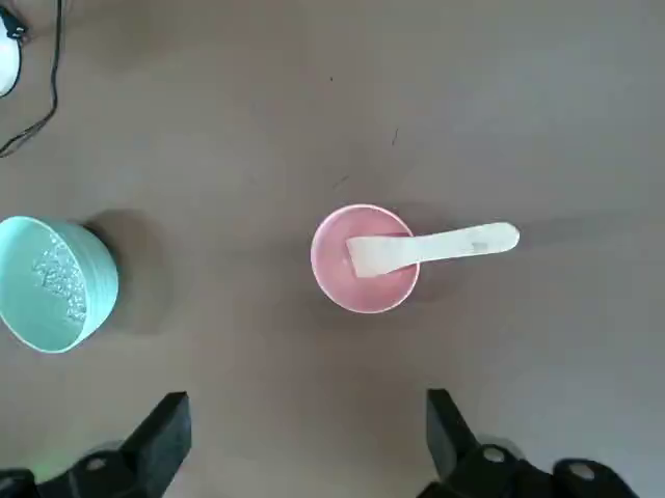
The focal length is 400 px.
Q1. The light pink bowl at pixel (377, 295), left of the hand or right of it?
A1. To center on the light pink bowl at pixel (377, 295), the arm must translate right.

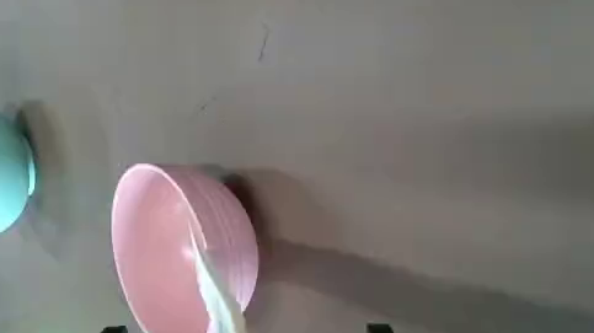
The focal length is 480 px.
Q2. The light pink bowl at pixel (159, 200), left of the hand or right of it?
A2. To center on the light pink bowl at pixel (159, 200), the arm must translate left.

